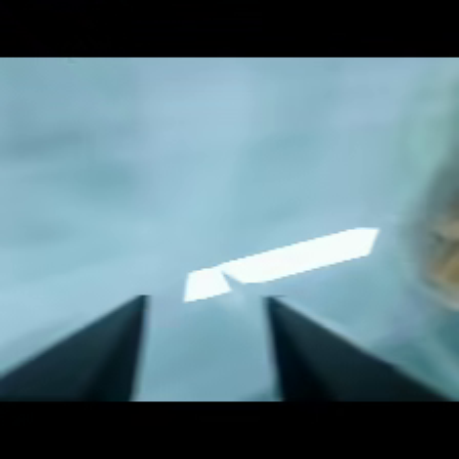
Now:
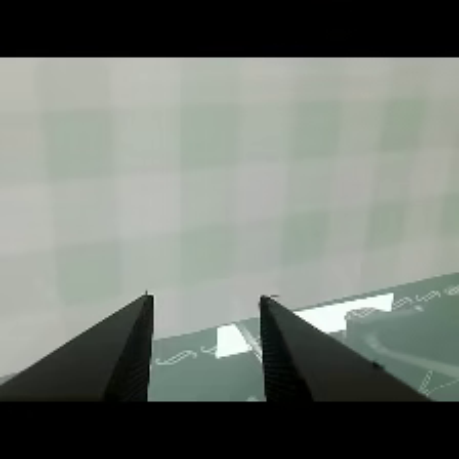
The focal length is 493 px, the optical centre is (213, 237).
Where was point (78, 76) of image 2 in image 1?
out of view
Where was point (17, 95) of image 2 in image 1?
out of view
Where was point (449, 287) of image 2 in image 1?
out of view
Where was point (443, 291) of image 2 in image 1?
out of view
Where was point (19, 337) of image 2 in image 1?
out of view
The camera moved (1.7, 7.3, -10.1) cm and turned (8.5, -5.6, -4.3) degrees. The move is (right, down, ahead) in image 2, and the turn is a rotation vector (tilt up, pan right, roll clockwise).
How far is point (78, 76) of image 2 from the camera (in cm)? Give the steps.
Same point in image 1: out of view, so can't triangulate
Depth by eye ~ 26.4 cm
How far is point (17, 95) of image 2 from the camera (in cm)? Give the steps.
Same point in image 1: out of view, so can't triangulate
Depth by eye ~ 25.5 cm
